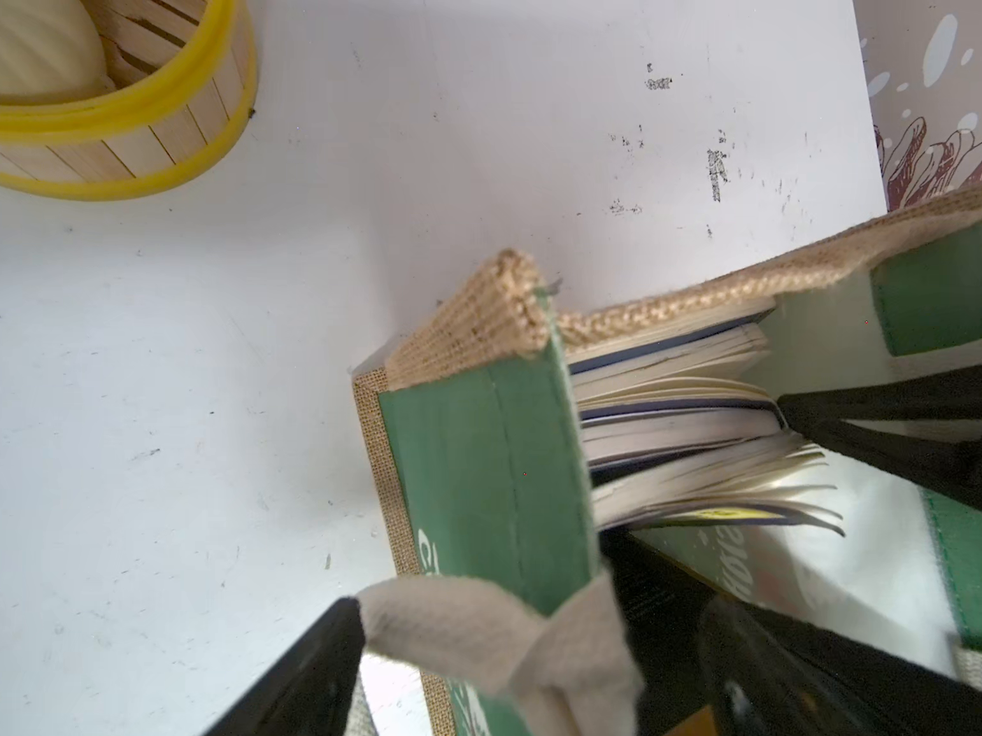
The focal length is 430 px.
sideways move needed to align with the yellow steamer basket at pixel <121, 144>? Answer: Left: 18 cm
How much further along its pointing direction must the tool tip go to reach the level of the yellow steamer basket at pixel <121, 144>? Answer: 15 cm
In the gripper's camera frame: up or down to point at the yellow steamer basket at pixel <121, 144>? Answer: Up
